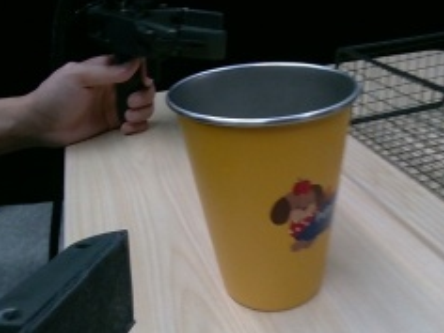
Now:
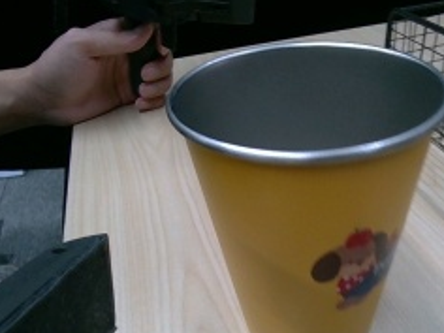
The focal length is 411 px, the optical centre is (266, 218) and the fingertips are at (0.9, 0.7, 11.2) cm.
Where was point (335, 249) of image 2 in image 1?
[285, 195]
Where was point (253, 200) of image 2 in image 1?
[228, 157]
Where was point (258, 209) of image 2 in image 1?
[232, 164]
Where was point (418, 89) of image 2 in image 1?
[341, 88]
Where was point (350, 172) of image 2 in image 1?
[293, 132]
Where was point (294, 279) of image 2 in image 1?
[258, 223]
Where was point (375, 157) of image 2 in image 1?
[309, 121]
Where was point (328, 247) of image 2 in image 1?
[280, 194]
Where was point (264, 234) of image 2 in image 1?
[236, 184]
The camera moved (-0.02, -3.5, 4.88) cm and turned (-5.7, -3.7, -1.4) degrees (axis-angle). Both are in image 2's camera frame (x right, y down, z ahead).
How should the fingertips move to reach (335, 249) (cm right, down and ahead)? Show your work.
In image 1: (285, 195)
Lens distortion: small
Without the rotation = (285, 195) rotated by (5.7, 3.7, 1.4) degrees = (313, 154)
Shift in y = 154 - 249 = -95 px
Pixels from centre = 154 - 218 = -64 px
Depth = (focal length * move down - pixels from centre * move ahead) / shift = (411 * (-3.5) - (-64) * 4.88) / (-95) = (-1438.5 - (-312.32)) / (-95) = -1126.18 / (-95) = 11.9 cm
Right of the camera = (x - centre x) * depth / focal length = (335 - 266) * 11.9 / 411 = 2.0 cm
Down from the camera = (y - centre y) * depth / focal length = (249 - 218) * 11.9 / 411 = 0.9 cm
Offset = (right, down, depth) - fingertips = (2.0, 0.9, 11.9) - (0.9, 0.7, 11.2) = (1.1, 0.2, 0.7) cm
Would the fingertips close on that exact spot? maybe
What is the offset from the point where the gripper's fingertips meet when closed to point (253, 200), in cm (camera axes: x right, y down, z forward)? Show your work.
In image 1: (228, 157)
Lens distortion: small
Without the rotation = (228, 157) rotated by (5.7, 3.7, 1.4) degrees = (256, 114)
Shift in y = 114 - 200 = -86 px
Pixels from centre = 114 - 218 = -104 px
Depth = (focal length * move down - pixels from centre * move ahead) / shift = (411 * (-3.5) - (-104) * 4.88) / (-86) = (-1438.5 - (-507.52)) / (-86) = -930.98 / (-86) = 10.8 cm
Right of the camera = (x - centre x) * depth / focal length = (253 - 266) * 10.8 / 411 = -0.3 cm
Down from the camera = (y - centre y) * depth / focal length = (200 - 218) * 10.8 / 411 = -0.5 cm
Offset = (right, down, depth) - fingertips = (-0.3, -0.5, 10.8) - (0.9, 0.7, 11.2) = (-1.2, -1.2, -0.4) cm
Would the fingertips close on that exact spot? maybe
